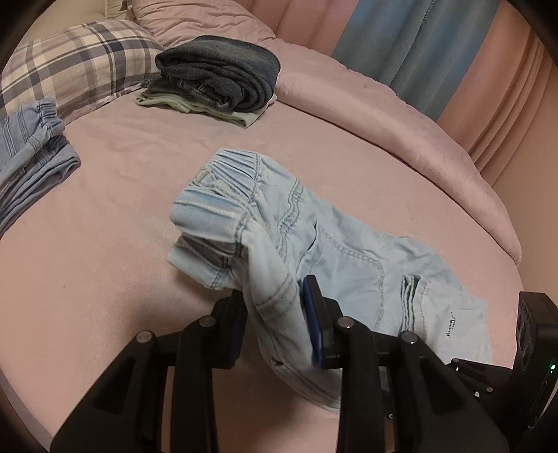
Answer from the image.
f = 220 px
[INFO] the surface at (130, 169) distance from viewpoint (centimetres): 18.9
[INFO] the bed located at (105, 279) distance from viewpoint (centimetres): 11.4
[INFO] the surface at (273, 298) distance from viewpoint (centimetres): 9.3
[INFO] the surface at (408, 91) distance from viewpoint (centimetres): 88.0
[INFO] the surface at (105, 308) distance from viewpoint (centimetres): 10.2
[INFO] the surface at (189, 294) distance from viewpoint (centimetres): 13.6
